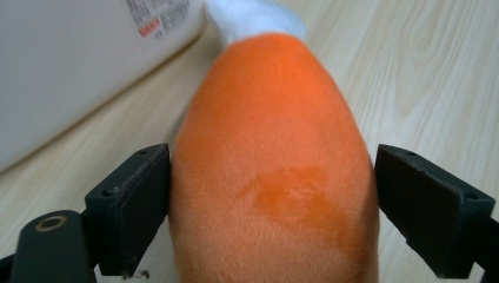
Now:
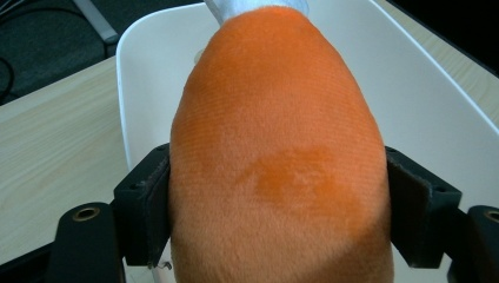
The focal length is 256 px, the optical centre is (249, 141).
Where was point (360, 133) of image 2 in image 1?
moved
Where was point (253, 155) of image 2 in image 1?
moved
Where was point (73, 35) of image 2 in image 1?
out of view
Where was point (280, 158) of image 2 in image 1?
moved
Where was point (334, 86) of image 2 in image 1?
moved
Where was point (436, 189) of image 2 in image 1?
on the gripper
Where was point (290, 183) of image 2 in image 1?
moved
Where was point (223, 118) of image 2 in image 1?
moved
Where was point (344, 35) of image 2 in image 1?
out of view
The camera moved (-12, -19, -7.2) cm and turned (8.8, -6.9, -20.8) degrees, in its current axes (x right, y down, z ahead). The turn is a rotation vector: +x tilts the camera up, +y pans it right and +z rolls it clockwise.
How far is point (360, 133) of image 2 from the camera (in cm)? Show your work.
Match in image 1: it moved, so can't triangulate
Depth by eye ≈ 6.7 cm
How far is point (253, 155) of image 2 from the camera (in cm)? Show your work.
Match in image 1: it moved, so can't triangulate
Depth by eye ≈ 6.0 cm
